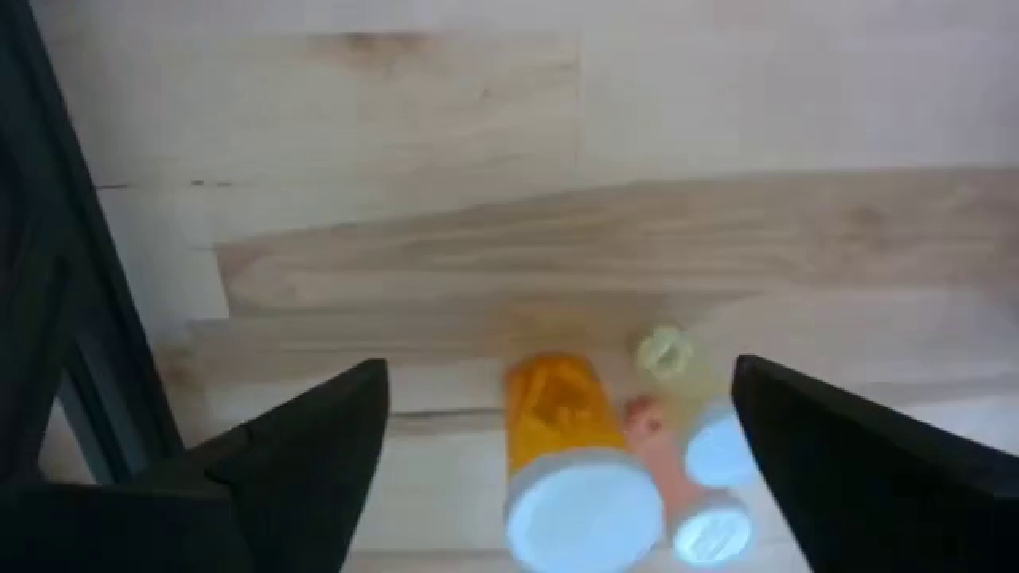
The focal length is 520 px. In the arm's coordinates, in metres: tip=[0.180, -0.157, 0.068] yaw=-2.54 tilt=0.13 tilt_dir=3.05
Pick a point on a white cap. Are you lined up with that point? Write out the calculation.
White cap: at (585, 524)
Going straight down, the gripper lands at: (521, 252)
Offset right in the image ≈ 0.010 m
Offset up in the image ≈ -0.054 m
Image right, in the arm's axes = (cos(yaw), sin(yaw)) = (cos(-2.54), sin(-2.54)) = (-0.824, -0.566)
Image up, in the arm's axes = (-sin(yaw), cos(yaw)) = (0.566, -0.824)
Move = offset right × image right + offset up × image up = 0.010 × (-0.824, -0.566) + (-0.054) × (0.566, -0.824) = (-0.039, 0.039) m
New position = tip + move = (0.180, -0.157) + (-0.039, 0.039) = (0.141, -0.118) m
Distance to move = √((-0.039)² + 0.039²) = 0.055 m
Lined up (within 0.02 m)? 0.055 ≥ 0.02, so no
